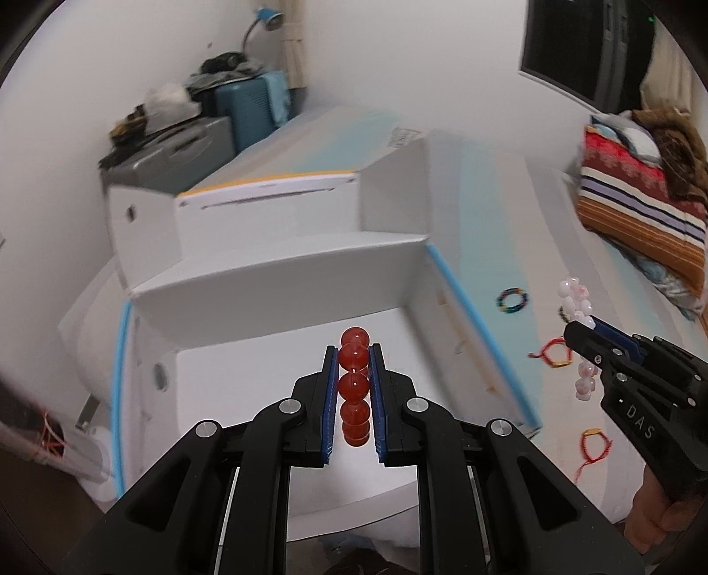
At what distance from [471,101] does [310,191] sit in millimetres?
990

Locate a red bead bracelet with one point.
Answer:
[354, 382]

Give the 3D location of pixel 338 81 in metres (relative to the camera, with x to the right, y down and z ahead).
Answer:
(-0.064, -0.982, 0.999)

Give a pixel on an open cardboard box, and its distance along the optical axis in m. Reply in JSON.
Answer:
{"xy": [248, 385], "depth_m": 0.291}

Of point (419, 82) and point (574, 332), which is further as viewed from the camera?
point (419, 82)

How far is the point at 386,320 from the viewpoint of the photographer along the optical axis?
0.364 metres

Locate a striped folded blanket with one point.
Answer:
(637, 199)

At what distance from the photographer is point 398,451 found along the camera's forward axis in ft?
0.207

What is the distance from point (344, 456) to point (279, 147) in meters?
0.879

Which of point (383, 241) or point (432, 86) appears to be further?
point (432, 86)

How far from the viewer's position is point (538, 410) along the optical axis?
0.278 m

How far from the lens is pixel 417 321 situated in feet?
1.165

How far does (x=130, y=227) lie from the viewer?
0.766ft

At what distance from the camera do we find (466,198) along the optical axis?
0.666 m

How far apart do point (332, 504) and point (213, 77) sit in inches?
47.29

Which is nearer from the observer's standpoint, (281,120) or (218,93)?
(218,93)

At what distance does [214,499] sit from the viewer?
4.6cm

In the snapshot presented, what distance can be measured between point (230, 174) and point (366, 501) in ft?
2.619

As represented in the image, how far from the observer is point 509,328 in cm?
36.9

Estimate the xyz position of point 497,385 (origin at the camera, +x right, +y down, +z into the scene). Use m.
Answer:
(0.131, 0.086, 0.209)

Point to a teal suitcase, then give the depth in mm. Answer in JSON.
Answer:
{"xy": [252, 108], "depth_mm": 823}
